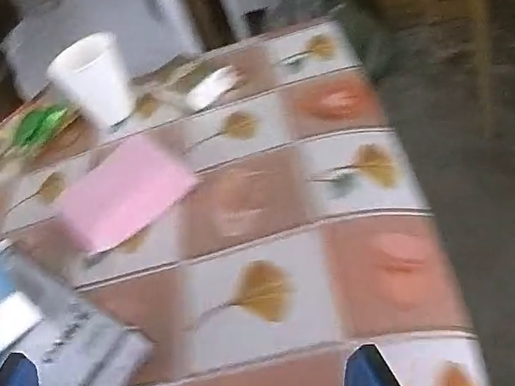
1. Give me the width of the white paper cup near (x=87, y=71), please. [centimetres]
6.7 centimetres
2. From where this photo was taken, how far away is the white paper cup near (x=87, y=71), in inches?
20.2 inches
